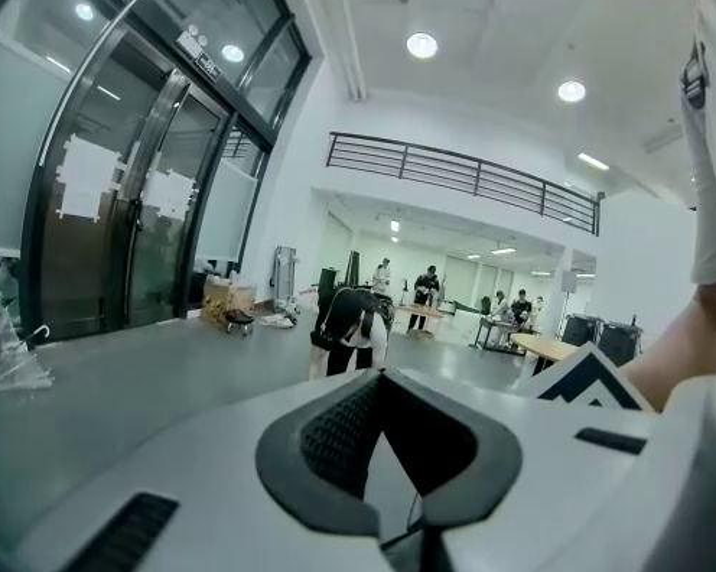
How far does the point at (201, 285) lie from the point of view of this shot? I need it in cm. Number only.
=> 252.6
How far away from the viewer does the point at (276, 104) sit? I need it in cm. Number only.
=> 270.6
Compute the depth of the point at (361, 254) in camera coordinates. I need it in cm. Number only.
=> 646.7
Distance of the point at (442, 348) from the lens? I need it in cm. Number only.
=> 347.9
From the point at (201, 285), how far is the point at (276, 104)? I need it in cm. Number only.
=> 292.0
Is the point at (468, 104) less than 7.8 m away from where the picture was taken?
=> yes
